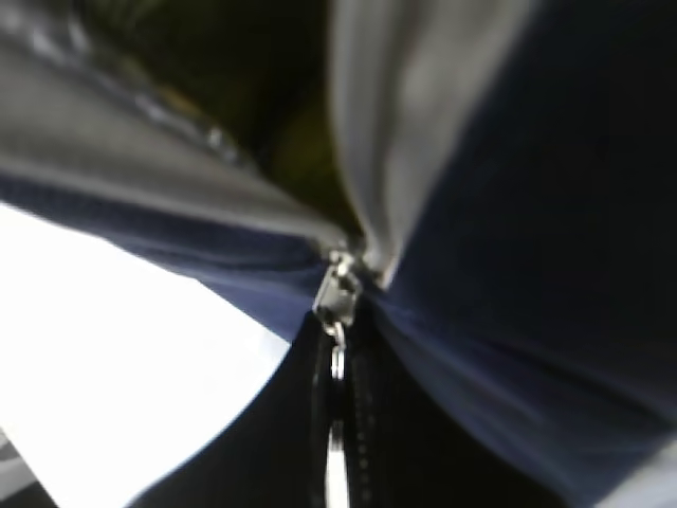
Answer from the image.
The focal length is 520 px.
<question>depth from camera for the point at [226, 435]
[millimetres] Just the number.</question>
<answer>72</answer>
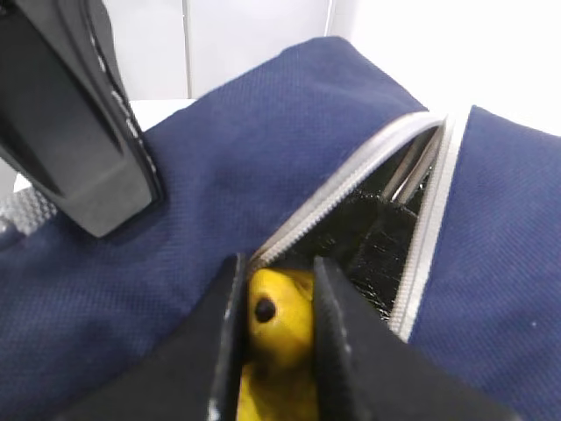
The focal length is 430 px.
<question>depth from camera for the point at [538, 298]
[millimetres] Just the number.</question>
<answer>117</answer>
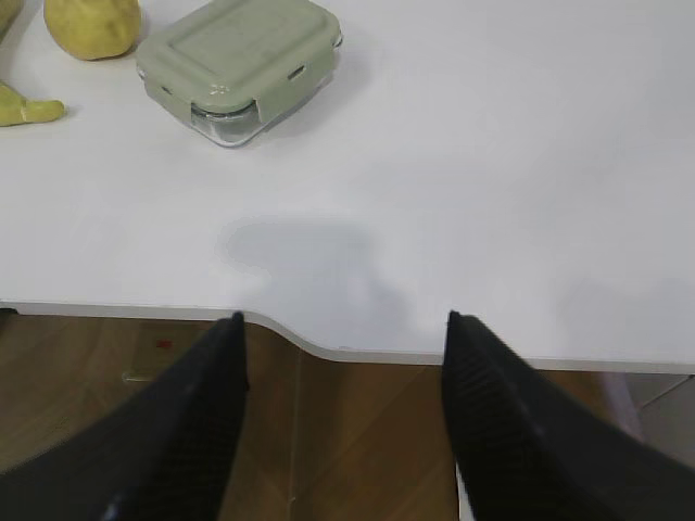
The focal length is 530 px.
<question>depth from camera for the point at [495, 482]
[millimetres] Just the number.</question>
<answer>90</answer>
